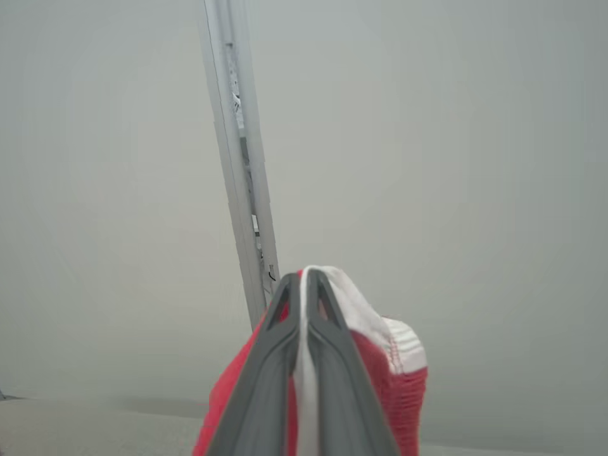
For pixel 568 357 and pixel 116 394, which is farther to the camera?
pixel 116 394

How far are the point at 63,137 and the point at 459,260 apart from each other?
0.745 m

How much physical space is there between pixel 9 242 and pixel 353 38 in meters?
0.855

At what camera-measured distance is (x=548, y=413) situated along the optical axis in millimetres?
519

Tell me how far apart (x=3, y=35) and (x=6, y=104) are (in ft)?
0.398

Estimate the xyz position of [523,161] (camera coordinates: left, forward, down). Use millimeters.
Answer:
(-302, 436, -91)

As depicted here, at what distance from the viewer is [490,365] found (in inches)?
20.57

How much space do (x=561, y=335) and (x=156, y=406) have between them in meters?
0.880

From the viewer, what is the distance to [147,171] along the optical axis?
573 millimetres

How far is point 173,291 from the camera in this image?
634 millimetres

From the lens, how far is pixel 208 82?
0.509 meters

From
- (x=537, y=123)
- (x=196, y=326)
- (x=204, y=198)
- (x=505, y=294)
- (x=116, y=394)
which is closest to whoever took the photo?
(x=537, y=123)

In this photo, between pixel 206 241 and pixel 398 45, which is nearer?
pixel 398 45

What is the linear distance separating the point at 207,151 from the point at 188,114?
0.215 ft

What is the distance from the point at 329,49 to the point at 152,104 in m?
0.305

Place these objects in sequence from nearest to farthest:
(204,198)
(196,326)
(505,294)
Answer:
(505,294), (204,198), (196,326)

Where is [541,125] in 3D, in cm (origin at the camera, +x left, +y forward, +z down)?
(-31.5, 42.1, -13.5)

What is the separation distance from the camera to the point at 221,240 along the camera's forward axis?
57.8 cm

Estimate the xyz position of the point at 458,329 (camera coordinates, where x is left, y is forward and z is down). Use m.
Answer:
(-0.263, 0.520, 0.174)

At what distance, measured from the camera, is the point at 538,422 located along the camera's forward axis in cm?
53.0

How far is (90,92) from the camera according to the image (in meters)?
0.555

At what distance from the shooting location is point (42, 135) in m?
0.602
